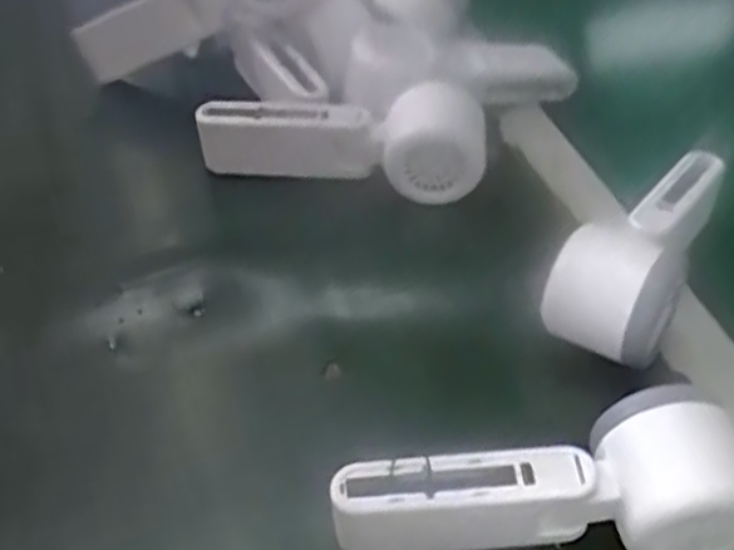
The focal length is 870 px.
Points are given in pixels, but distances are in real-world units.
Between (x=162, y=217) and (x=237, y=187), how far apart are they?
0.163 ft

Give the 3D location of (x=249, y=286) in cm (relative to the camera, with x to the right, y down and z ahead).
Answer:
(-6.3, 0.6, 46.5)

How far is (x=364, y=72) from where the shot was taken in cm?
52.1

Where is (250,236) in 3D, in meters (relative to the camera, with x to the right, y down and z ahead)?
(-0.067, -0.022, 0.498)

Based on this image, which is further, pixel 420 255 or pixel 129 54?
pixel 129 54

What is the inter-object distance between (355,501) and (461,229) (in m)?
0.211

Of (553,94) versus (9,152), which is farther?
(9,152)

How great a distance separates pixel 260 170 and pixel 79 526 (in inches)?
9.36

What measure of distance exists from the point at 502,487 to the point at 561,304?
0.370 ft

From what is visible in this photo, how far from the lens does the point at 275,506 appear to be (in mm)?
373

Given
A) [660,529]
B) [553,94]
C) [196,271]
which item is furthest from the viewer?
[553,94]

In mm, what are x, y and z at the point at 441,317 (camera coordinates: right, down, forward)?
(38, 22, 452)

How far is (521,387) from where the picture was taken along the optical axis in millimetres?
435

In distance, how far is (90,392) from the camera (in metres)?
0.421

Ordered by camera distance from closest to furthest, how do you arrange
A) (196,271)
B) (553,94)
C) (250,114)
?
(196,271)
(250,114)
(553,94)

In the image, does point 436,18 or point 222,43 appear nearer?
point 222,43

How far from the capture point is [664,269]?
1.343ft

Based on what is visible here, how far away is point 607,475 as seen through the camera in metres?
0.350

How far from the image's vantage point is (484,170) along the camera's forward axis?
1.684ft

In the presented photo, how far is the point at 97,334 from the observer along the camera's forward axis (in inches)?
17.52

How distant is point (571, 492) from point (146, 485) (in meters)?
0.178

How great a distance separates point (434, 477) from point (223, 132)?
0.258 m

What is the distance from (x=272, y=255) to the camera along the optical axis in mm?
480
